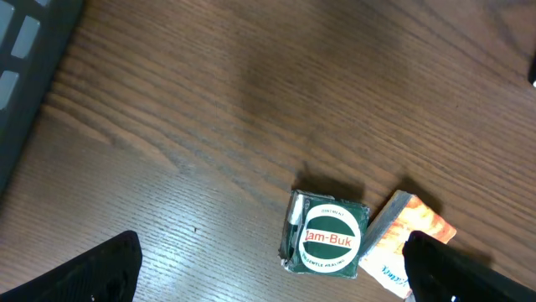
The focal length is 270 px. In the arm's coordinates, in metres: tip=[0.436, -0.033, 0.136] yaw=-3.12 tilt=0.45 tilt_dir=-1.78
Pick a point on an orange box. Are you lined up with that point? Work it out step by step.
Orange box: pixel (399, 237)
Going straight down, the gripper lands at: (250, 186)
Gap right in the picture ~ 0.120 m
Gap up in the picture ~ -0.038 m
Picture right, in the arm's axes = (cos(yaw), sin(yaw)) = (cos(-3.12), sin(-3.12)) = (-1.000, -0.022)
Picture up, in the arm's axes = (-sin(yaw), cos(yaw)) = (0.022, -1.000)
Move = gap right * picture right + gap up * picture up = 0.120 * (-1.000, -0.022) + (-0.038) * (0.022, -1.000) = (-0.121, 0.035) m
Target = tip + move = (0.436, -0.033) + (-0.121, 0.035) = (0.315, 0.002) m
Length of the move = sqrt((-0.121)**2 + 0.035**2) = 0.126 m
Lined up (within 0.02 m)? 0.126 >= 0.02, so no
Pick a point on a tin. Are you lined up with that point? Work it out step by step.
Tin: pixel (327, 244)
Going straight down, the gripper lands at: (250, 186)
Gap right in the picture ~ 0.059 m
Gap up in the picture ~ -0.041 m
Picture right, in the arm's axes = (cos(yaw), sin(yaw)) = (cos(-3.12), sin(-3.12)) = (-1.000, -0.022)
Picture up, in the arm's axes = (-sin(yaw), cos(yaw)) = (0.022, -1.000)
Move = gap right * picture right + gap up * picture up = 0.059 * (-1.000, -0.022) + (-0.041) * (0.022, -1.000) = (-0.060, 0.040) m
Target = tip + move = (0.436, -0.033) + (-0.060, 0.040) = (0.376, 0.007) m
Length of the move = sqrt((-0.060)**2 + 0.040**2) = 0.072 m
Lined up (within 0.02 m)? 0.072 >= 0.02, so no
